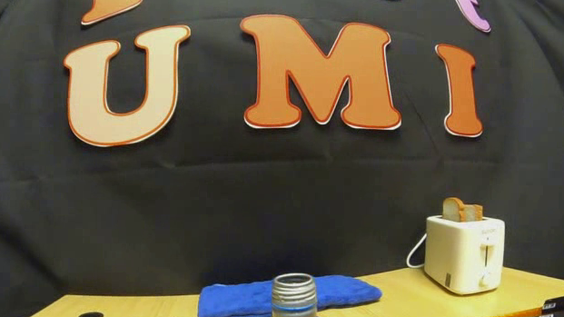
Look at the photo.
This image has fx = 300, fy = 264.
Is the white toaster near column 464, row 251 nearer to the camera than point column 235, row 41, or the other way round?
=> white toaster near column 464, row 251
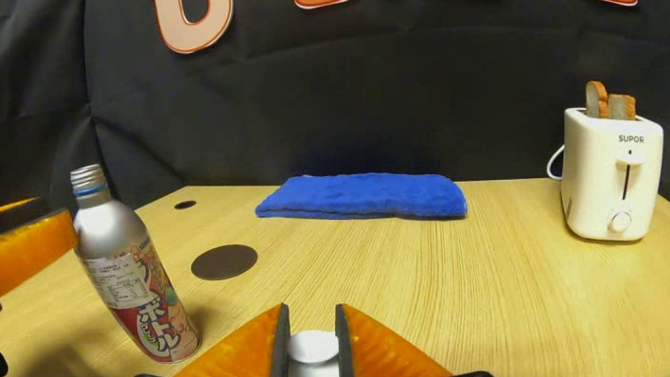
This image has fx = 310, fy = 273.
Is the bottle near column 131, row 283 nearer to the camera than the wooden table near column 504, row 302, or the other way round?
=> bottle
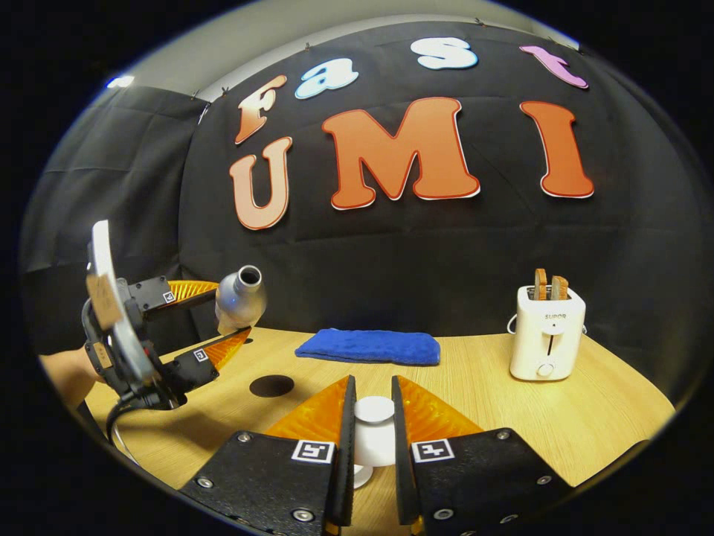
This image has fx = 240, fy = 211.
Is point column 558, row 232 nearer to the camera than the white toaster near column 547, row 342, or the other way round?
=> white toaster near column 547, row 342
